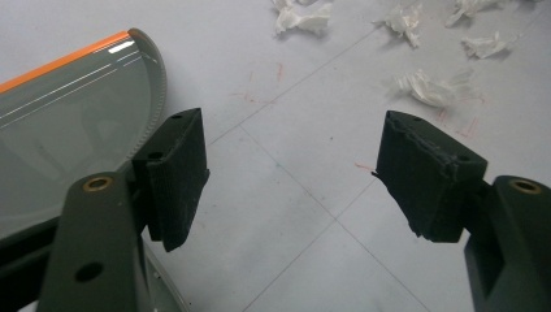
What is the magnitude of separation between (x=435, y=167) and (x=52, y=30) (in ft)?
1.029

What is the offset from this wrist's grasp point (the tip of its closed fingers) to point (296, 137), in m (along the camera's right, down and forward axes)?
(0.010, -0.009, 0.092)

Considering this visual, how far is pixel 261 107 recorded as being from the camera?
21.2 centimetres

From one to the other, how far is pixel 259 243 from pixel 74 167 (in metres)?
0.131

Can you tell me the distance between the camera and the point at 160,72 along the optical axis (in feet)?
0.688

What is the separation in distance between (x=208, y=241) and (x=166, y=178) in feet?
0.317

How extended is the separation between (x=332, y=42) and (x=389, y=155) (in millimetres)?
178

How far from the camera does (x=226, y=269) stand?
156mm

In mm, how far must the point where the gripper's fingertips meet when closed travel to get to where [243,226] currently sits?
80

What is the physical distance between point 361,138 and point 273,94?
0.074 metres

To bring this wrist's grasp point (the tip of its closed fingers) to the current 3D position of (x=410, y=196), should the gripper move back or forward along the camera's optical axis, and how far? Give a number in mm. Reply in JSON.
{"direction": "back", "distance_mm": 17}

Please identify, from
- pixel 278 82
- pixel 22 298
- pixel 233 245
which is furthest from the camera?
pixel 278 82

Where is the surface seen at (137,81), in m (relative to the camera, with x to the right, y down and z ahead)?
(-0.109, -0.059, 0.220)

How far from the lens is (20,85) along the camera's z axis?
210mm

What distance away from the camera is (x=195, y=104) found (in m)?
0.211

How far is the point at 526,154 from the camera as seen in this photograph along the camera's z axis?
0.648ft

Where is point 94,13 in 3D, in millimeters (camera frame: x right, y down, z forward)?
(-168, -132, 259)

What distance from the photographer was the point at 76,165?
0.183m

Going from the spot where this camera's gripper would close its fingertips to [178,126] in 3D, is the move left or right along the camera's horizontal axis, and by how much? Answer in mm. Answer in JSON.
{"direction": "left", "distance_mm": 37}

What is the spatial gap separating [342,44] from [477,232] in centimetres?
21.2

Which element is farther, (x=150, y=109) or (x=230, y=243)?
(x=150, y=109)

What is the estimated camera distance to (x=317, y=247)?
16.3cm

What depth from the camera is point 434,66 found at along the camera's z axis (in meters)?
0.236

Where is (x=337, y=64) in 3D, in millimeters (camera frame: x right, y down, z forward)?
(52, -77, 236)

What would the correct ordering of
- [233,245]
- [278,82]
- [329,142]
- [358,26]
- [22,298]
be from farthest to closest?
[358,26]
[278,82]
[329,142]
[233,245]
[22,298]

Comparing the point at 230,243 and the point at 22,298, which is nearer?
the point at 22,298

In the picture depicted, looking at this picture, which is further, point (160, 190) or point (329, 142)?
point (329, 142)
